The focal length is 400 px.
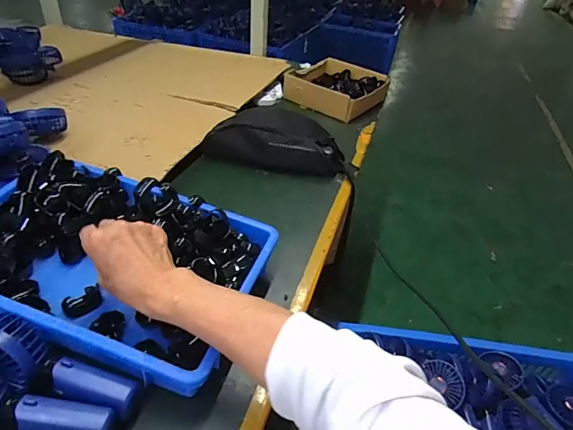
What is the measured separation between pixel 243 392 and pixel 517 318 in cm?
135.8

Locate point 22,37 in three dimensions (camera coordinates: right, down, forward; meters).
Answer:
(-0.709, -0.476, 1.073)

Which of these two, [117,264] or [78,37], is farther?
[78,37]

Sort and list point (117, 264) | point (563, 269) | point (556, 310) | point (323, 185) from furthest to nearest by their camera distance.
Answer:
1. point (563, 269)
2. point (556, 310)
3. point (323, 185)
4. point (117, 264)

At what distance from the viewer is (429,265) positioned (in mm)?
1604

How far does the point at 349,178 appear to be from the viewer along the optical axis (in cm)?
77.2

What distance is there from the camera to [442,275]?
61.82 inches

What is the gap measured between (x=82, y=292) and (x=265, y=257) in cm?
22.8

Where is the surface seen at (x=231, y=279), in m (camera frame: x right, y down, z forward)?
(-0.068, 0.079, 0.495)

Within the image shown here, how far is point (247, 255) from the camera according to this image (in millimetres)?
512

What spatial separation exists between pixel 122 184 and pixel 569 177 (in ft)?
7.633

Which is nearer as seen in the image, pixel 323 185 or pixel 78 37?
pixel 323 185

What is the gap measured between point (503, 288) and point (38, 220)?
1561mm

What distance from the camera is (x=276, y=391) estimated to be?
0.329m

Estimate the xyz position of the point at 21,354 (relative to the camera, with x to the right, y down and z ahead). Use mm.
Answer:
(-250, 132, 376)

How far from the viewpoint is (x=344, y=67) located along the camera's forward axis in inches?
44.45

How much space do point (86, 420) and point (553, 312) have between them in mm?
1568

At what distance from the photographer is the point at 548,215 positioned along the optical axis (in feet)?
6.588

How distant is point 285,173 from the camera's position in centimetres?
77.7

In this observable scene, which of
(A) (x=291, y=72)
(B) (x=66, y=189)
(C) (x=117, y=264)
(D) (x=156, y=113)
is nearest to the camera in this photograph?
(C) (x=117, y=264)

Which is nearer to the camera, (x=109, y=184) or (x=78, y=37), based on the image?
(x=109, y=184)

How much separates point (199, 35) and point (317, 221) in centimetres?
236.6

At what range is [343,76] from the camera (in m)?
1.126
